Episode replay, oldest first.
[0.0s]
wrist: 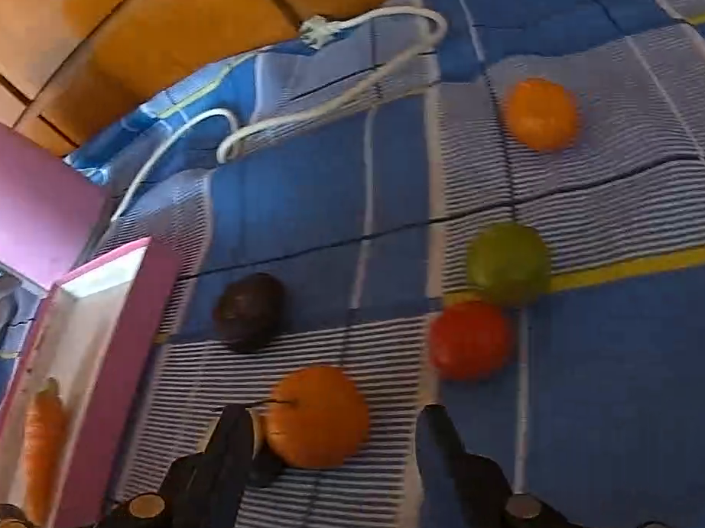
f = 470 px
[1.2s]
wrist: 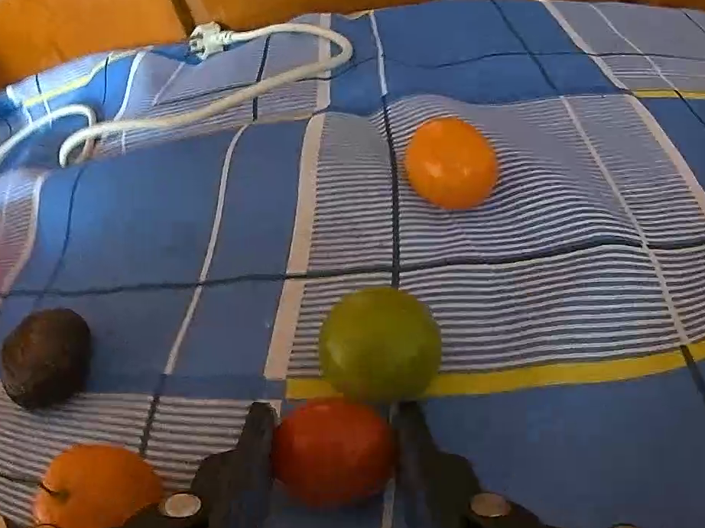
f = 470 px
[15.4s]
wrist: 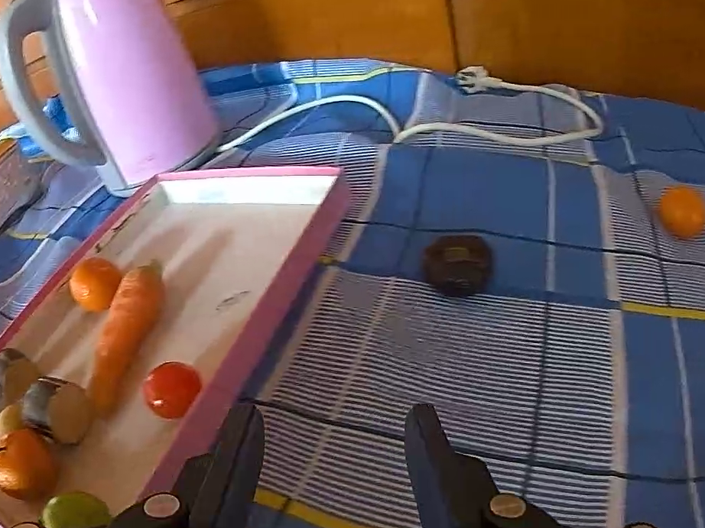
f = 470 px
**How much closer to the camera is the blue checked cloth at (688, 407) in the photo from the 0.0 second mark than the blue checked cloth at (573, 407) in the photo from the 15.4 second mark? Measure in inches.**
3.2 inches.

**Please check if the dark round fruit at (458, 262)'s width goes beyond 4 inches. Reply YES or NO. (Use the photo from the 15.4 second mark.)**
NO.

